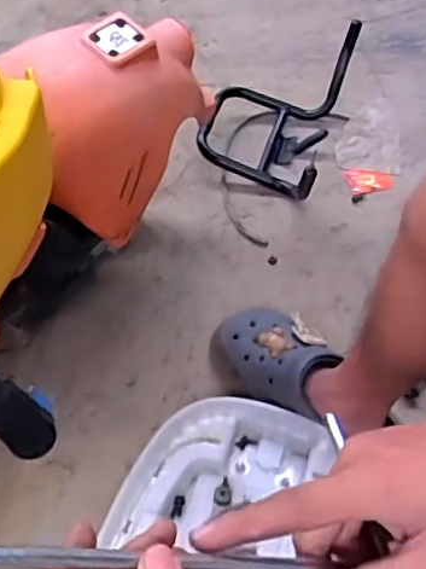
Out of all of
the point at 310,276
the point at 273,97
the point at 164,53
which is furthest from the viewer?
the point at 273,97

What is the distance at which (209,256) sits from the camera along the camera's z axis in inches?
38.55

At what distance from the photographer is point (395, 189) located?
1.036m

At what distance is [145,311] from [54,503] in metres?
0.252

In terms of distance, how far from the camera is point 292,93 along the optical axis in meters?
1.157

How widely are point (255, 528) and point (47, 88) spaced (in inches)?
17.06

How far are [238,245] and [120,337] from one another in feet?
0.706

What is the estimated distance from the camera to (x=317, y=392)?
77.1 cm

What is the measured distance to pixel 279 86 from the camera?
116.6 cm

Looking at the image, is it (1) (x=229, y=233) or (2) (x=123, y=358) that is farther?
(1) (x=229, y=233)

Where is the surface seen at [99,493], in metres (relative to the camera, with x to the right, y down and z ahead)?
(-0.128, 0.234, 0.831)

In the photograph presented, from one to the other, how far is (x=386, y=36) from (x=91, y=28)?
809 millimetres

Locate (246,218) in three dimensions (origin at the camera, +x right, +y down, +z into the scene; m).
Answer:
(0.051, -0.101, 1.019)

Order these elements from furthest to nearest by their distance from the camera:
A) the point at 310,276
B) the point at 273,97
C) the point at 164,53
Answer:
the point at 273,97, the point at 310,276, the point at 164,53

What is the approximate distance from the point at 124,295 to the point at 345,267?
0.312 m

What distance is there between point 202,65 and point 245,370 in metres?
0.640

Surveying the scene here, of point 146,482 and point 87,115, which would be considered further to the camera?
point 146,482

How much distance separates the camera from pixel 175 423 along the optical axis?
81.6 cm

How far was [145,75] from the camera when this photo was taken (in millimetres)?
668

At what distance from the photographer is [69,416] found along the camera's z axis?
2.853ft

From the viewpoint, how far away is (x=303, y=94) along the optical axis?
115.5cm

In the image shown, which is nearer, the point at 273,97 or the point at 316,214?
the point at 316,214

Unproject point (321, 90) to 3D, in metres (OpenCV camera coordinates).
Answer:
(0.193, -0.345, 1.169)
